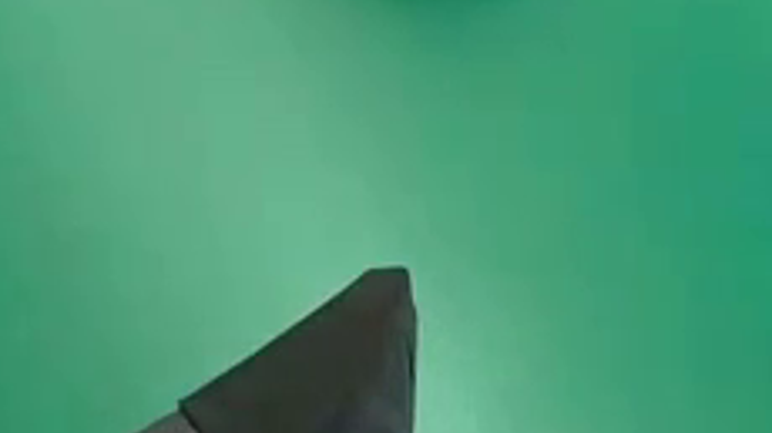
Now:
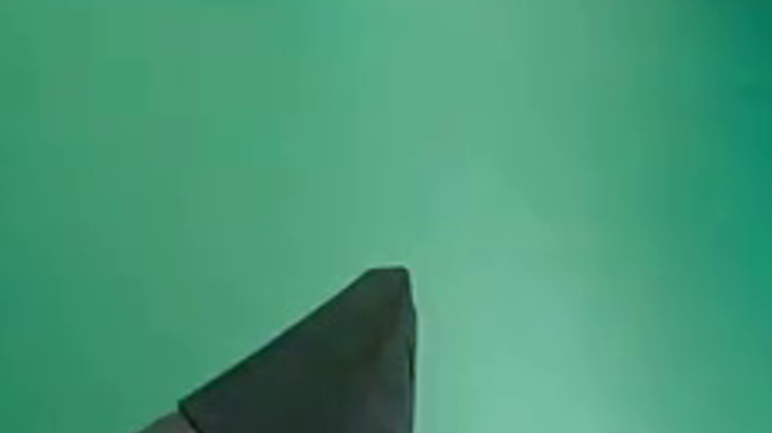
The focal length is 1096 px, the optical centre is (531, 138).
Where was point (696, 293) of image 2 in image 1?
[241, 103]
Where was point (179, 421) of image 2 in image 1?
on the gripper
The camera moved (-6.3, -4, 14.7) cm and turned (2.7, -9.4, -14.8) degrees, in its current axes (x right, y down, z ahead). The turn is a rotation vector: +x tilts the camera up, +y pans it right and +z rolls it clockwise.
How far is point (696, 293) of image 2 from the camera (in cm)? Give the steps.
In image 1: (241, 103)
Lens distortion: small
With the camera's turn undone = (241, 103) rotated by (-2.7, 9.4, 14.8) degrees = (437, 106)
Parallax in x = 437 - 696 = -259 px
Pixels from centre = 437 - 531 = -94 px
Depth = (focal length * move right - pixels from centre * move ahead) / parallax = (1096 * (-6.3) - (-94) * 14.7) / (-259) = (-6904.8 - (-1381.8)) / (-259) = -5523 / (-259) = 21.3 cm
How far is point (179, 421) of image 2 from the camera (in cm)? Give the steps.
In image 1: it moves with the camera, so can't triangulate
Depth by eye ≈ 7.3 cm
